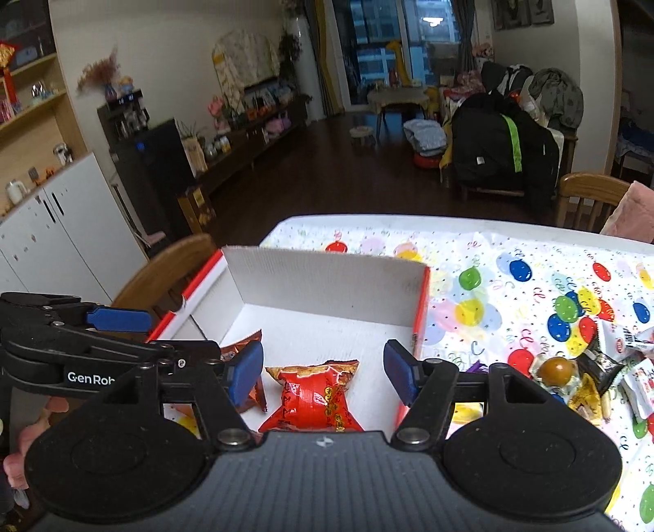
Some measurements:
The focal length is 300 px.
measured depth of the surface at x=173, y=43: 1.9 meters
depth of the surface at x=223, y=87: 2.7 meters
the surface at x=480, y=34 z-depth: 2.9 meters
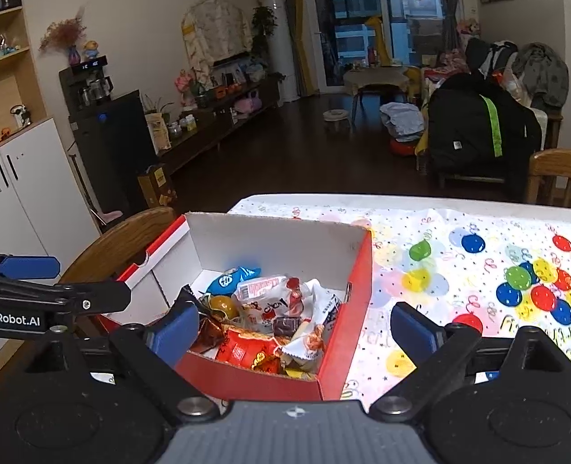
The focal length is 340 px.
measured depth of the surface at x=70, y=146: 2.0 meters
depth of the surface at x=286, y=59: 4.3 meters
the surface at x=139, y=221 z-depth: 0.7 meters
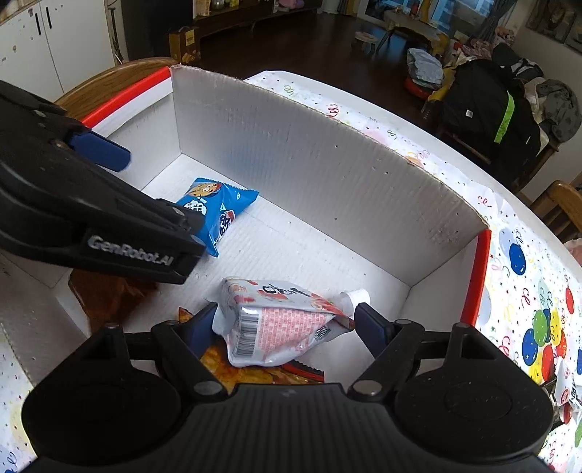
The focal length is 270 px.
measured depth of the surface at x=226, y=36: 2.1 meters
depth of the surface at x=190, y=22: 1.5 meters
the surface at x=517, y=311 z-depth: 0.2 meters
